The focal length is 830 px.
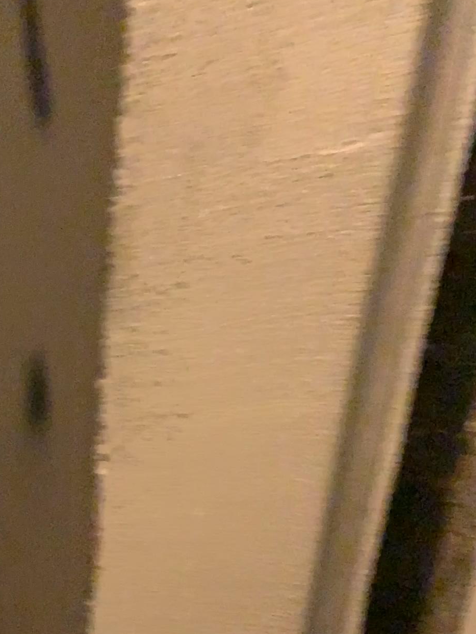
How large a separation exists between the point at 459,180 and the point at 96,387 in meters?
0.36

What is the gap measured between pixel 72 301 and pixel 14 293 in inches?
6.1

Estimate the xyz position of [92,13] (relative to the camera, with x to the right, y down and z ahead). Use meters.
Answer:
(-0.12, -0.25, 0.71)

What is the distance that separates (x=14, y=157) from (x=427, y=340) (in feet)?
1.54

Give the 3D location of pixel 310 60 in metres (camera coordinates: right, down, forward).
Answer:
(0.06, -0.20, 0.67)

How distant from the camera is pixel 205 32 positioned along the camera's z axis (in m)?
0.64

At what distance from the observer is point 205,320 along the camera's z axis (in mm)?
718

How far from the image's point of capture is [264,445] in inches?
30.5

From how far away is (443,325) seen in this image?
82cm

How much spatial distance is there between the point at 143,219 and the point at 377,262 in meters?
0.22

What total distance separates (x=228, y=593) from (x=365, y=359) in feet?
0.88

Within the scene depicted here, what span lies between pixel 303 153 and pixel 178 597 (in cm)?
44

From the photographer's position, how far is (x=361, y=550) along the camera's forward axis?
830 millimetres

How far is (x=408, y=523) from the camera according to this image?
94 cm

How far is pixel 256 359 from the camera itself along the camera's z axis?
74 cm

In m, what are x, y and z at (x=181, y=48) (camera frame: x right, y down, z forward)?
(-0.04, -0.20, 0.65)

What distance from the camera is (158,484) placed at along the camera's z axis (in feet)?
2.48

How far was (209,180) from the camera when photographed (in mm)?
679
